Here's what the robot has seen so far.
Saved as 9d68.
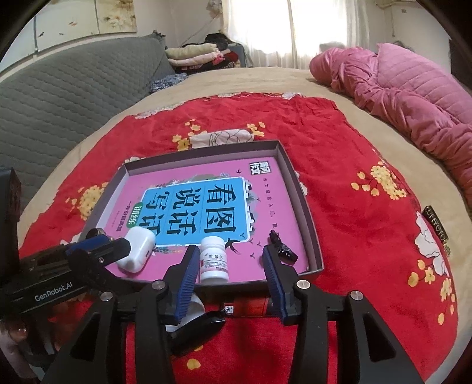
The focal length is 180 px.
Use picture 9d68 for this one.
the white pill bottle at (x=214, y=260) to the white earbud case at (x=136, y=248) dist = 9.8 cm
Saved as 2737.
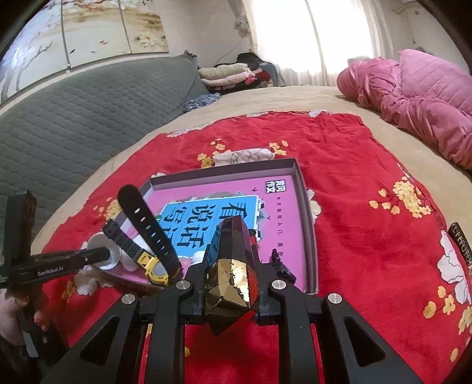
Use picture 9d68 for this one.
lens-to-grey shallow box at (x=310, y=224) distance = 17.4 cm
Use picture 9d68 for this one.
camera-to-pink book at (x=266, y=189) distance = 25.4 cm
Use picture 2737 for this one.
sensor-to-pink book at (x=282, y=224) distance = 22.0 cm
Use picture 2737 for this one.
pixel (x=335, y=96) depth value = 83.6 cm
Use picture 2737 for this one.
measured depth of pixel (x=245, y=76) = 151.4 cm
